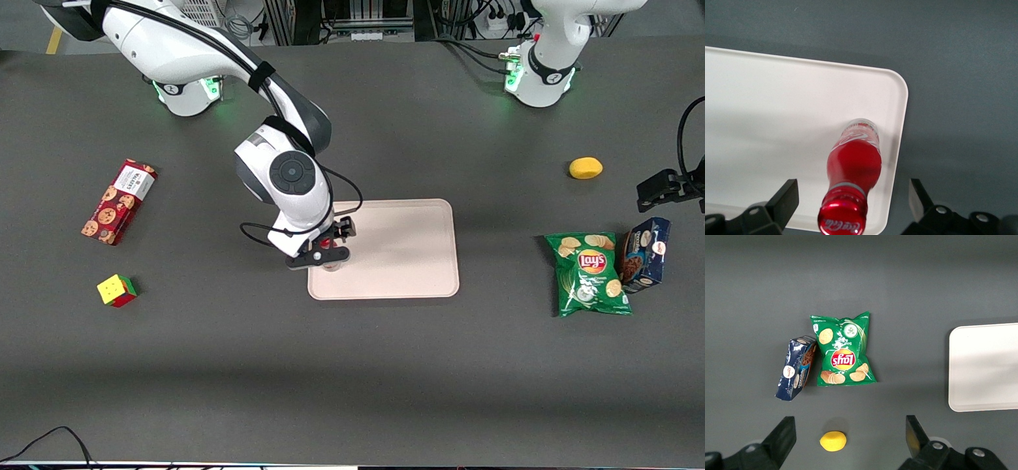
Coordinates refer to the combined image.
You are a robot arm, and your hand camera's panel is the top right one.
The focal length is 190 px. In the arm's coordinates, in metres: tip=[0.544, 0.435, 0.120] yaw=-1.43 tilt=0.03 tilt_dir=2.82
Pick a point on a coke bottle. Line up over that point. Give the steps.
Coke bottle: pixel (854, 166)
Where the gripper would land: (851, 182)
Gap right in the image ≈ 0.003 m
Gap up in the image ≈ 0.017 m
Image right, in the arm's axes = (cos(yaw), sin(yaw)) = (cos(-1.43), sin(-1.43)) = (0.140, -0.990)
Image up, in the arm's axes = (-sin(yaw), cos(yaw)) = (0.990, 0.140)
Move = gap right * image right + gap up * image up = 0.003 * (0.140, -0.990) + 0.017 * (0.990, 0.140) = (0.017, -0.001) m
Goal = tip + move = (0.544, 0.435) + (0.017, -0.001) = (0.561, 0.434) m
Distance to move = sqrt(0.017^2 + (-0.001)^2) = 0.017 m
Already lined up (within 0.02 m)? 0.017 < 0.02, so yes
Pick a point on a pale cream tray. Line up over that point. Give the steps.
Pale cream tray: pixel (778, 98)
Where the gripper would land: (851, 182)
Gap right in the image ≈ -0.120 m
Gap up in the image ≈ 0.064 m
Image right, in the arm's axes = (cos(yaw), sin(yaw)) = (cos(-1.43), sin(-1.43)) = (0.140, -0.990)
Image up, in the arm's axes = (-sin(yaw), cos(yaw)) = (0.990, 0.140)
Move = gap right * image right + gap up * image up = -0.120 * (0.140, -0.990) + 0.064 * (0.990, 0.140) = (0.047, 0.128) m
Goal = tip + move = (0.544, 0.435) + (0.047, 0.128) = (0.591, 0.563) m
Distance to move = sqrt(0.047^2 + 0.128^2) = 0.136 m
Already lined up (within 0.02 m)? 0.136 >= 0.02, so no
